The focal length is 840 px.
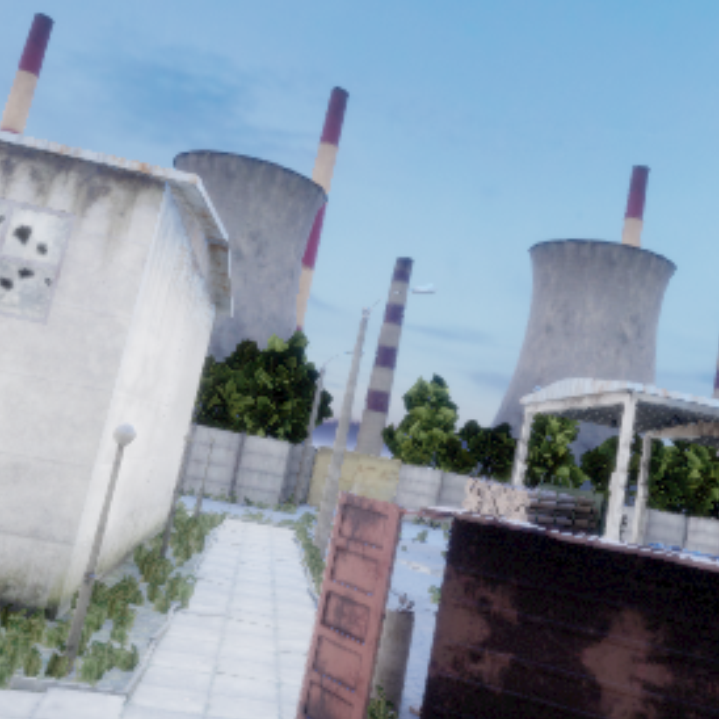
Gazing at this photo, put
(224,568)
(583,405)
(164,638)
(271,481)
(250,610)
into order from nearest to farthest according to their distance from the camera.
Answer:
(164,638), (250,610), (224,568), (583,405), (271,481)

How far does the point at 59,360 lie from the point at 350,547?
708cm

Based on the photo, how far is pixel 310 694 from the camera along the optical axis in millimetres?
11415

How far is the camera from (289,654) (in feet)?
51.0

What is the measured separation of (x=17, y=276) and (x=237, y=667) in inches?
856

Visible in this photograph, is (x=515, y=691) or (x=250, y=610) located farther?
(x=250, y=610)

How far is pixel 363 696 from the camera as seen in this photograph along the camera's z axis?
10.5 meters

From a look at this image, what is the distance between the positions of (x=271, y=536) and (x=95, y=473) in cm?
1907

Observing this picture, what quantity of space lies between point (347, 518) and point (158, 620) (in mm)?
6609

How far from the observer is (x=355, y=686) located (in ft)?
35.2

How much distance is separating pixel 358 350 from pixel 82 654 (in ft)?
60.6

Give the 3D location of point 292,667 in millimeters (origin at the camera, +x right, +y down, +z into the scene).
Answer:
(-1057, 5141, 14679)

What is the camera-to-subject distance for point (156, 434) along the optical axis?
22.8 meters

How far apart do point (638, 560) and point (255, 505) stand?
3740cm

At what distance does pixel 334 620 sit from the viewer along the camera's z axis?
11.4 m

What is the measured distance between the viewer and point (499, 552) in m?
11.9

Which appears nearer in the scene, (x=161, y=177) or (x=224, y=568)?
(x=161, y=177)

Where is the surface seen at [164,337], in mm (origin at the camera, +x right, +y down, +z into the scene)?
(-4528, -582, 20241)

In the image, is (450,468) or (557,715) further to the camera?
(450,468)

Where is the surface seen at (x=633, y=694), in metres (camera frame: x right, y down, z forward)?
(3.57, 4.28, 10.90)

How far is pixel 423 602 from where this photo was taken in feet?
79.2

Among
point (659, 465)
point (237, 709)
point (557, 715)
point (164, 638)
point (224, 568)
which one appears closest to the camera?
point (557, 715)

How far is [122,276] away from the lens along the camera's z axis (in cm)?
1571
